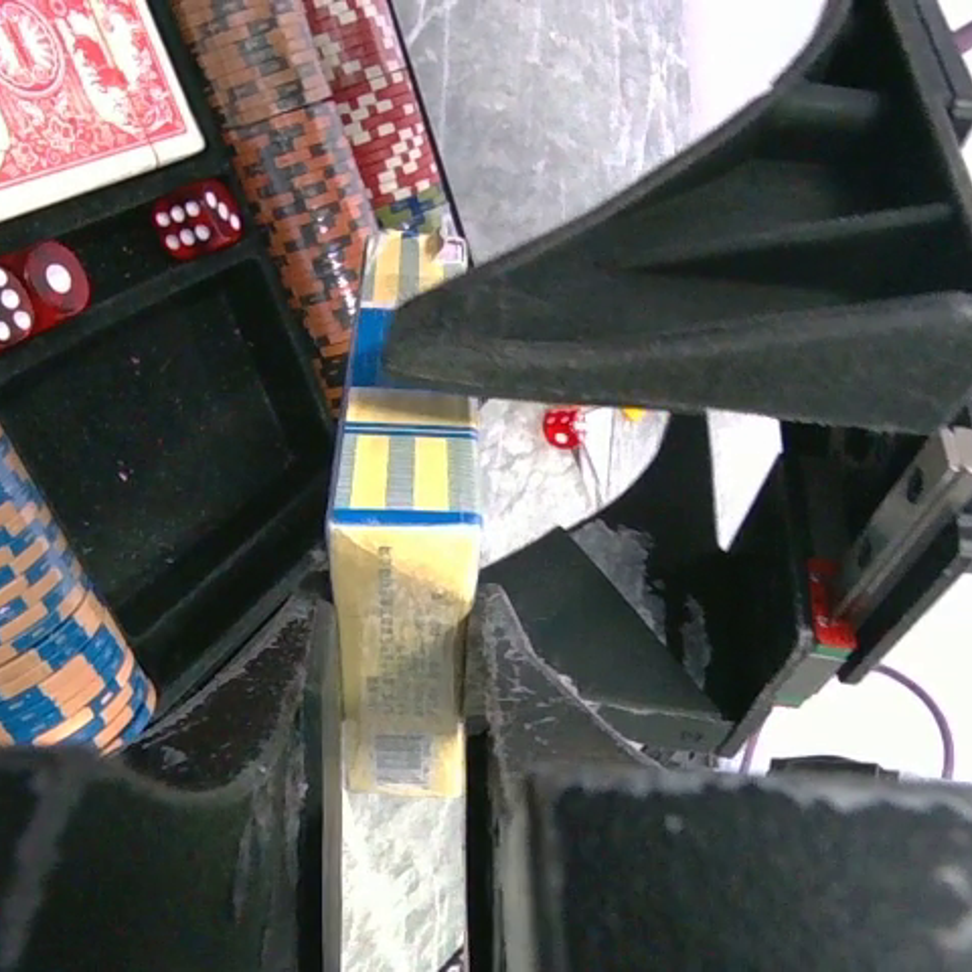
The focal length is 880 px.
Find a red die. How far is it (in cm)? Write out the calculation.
Position in the image: (195, 213)
Opposite edges: (158, 233), (236, 206)
Span in the image = √((236 - 158)² + (233 - 206)²) = 83 px
Actual span ≈ 2.3 cm
Depth = focal length × actual span / span in the image = 880 × 2.3 / 83 = 24.4 cm
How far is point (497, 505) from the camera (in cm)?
42.0
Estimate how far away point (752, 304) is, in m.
0.130
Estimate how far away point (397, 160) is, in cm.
28.5
